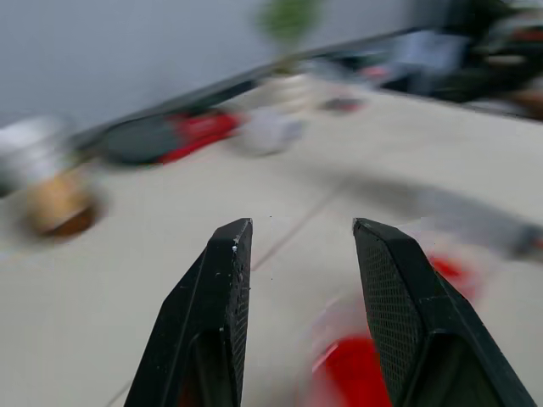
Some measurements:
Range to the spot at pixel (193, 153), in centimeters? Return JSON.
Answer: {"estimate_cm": 59.7}
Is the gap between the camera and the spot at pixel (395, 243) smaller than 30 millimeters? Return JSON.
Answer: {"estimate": false}
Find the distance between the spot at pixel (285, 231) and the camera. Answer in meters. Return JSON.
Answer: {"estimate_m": 0.415}
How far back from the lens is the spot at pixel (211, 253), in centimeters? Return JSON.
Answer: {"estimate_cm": 7.6}
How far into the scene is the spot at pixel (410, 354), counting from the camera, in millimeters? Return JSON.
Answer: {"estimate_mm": 64}
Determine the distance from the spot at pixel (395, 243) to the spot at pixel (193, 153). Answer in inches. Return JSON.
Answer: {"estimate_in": 21.9}
